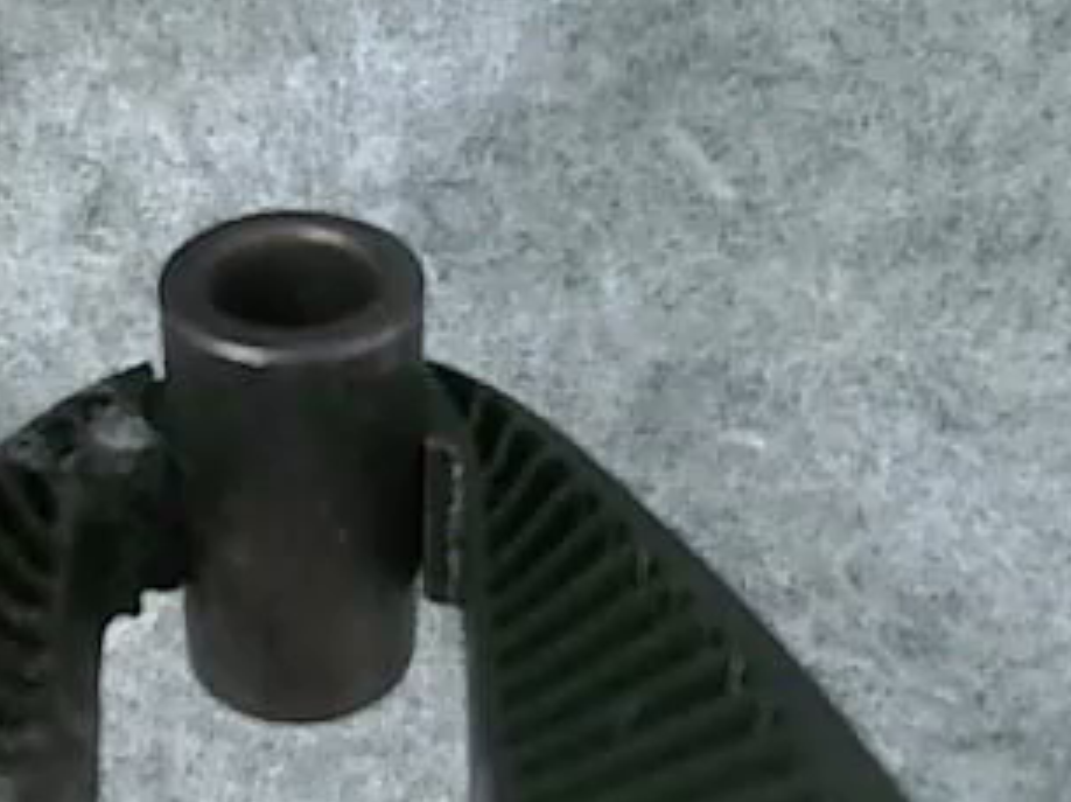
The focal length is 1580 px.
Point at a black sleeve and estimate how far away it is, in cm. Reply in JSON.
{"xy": [299, 344], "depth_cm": 11.0}
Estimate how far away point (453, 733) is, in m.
0.164
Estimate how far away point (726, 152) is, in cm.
15.7
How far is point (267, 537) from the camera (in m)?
0.118
